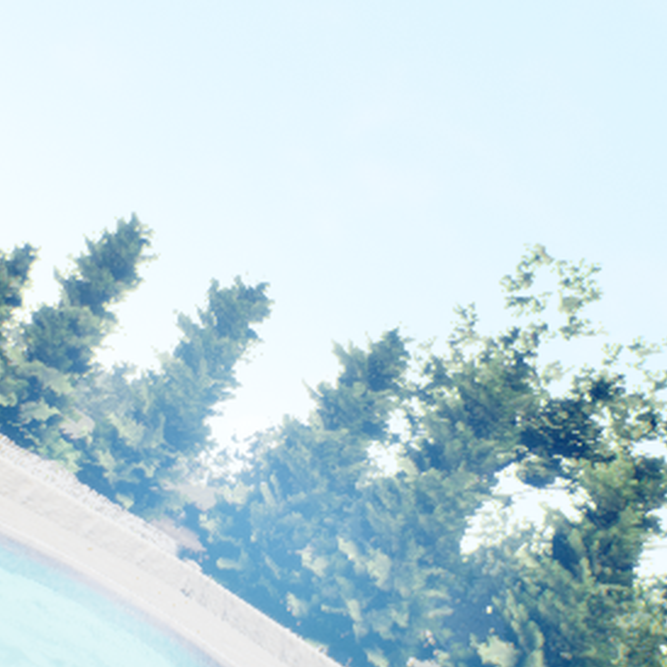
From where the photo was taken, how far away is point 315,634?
23400mm

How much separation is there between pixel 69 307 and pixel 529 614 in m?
25.4

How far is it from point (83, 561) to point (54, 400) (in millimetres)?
22236

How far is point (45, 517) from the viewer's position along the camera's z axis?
64.4 ft

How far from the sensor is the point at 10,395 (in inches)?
1371

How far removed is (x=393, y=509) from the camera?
2454cm

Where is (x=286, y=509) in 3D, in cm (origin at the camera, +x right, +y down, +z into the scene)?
(-176, 643, 2724)

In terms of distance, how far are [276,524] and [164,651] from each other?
1223 centimetres

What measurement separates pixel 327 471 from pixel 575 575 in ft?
29.4

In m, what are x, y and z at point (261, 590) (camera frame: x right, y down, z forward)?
(-2.73, 9.73, 28.10)

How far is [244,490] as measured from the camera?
2771cm

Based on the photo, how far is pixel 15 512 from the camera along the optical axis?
1659 cm

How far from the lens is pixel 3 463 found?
18290 mm

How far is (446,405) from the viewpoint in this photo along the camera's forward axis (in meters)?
26.3

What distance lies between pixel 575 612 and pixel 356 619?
598 centimetres

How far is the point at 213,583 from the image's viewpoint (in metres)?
24.0

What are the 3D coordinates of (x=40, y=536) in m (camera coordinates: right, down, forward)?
(-6.05, 4.22, 15.00)
